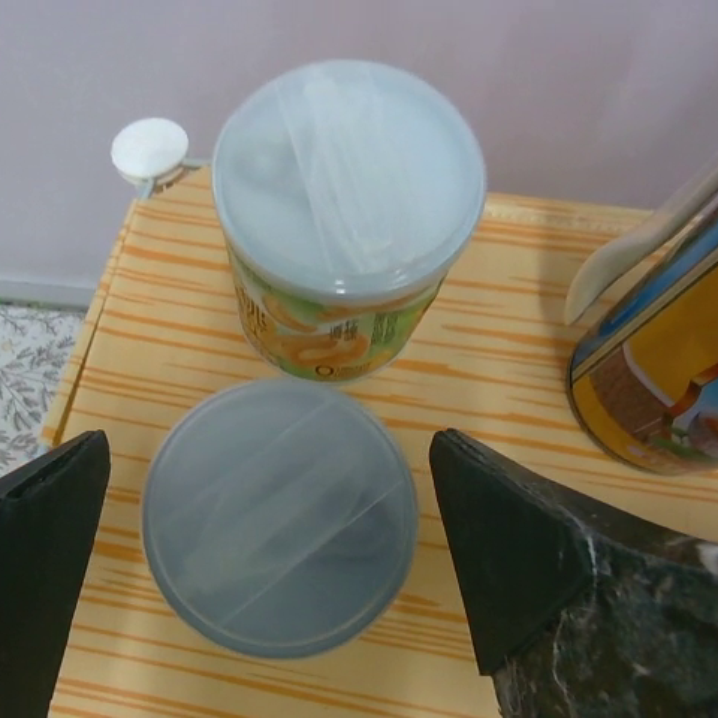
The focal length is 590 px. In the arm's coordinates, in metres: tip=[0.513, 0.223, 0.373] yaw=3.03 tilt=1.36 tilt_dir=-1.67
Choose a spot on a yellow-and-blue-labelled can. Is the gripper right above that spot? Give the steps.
Yellow-and-blue-labelled can: at (664, 352)
Spot straight below the gripper: (270, 439)
Offset right in the picture ≈ 0.110 m
Offset up in the picture ≈ 0.026 m
Picture right, in the arm's axes = (cos(yaw), sin(yaw)) = (cos(3.03), sin(3.03)) = (-0.994, 0.111)
Picture up, in the arm's axes = (-sin(yaw), cos(yaw)) = (-0.111, -0.994)
Move = offset right × picture right + offset up × picture up = 0.110 × (-0.994, 0.111) + 0.026 × (-0.111, -0.994) = (-0.112, -0.014) m
Goal = tip + move = (0.513, 0.223) + (-0.112, -0.014) = (0.401, 0.209) m
Distance to move = √((-0.112)² + (-0.014)²) = 0.113 m
Lined up (within 0.02 m)? 0.113 ≥ 0.02, so no
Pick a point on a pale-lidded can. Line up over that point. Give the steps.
Pale-lidded can: at (281, 516)
Spot straight below the gripper: (270, 439)
Offset right in the picture ≈ 0.003 m
Offset up in the picture ≈ -0.020 m
Picture right, in the arm's axes = (cos(yaw), sin(yaw)) = (cos(3.03), sin(3.03)) = (-0.994, 0.111)
Picture up, in the arm's axes = (-sin(yaw), cos(yaw)) = (-0.111, -0.994)
Move = offset right × picture right + offset up × picture up = 0.003 × (-0.994, 0.111) + (-0.020) × (-0.111, -0.994) = (-0.001, 0.020) m
Goal = tip + move = (0.513, 0.223) + (-0.001, 0.020) = (0.512, 0.243) m
Distance to move = √((-0.001)² + 0.020²) = 0.02002 m
Already lined up (within 0.02 m)? 0.02002 ≥ 0.02, so no
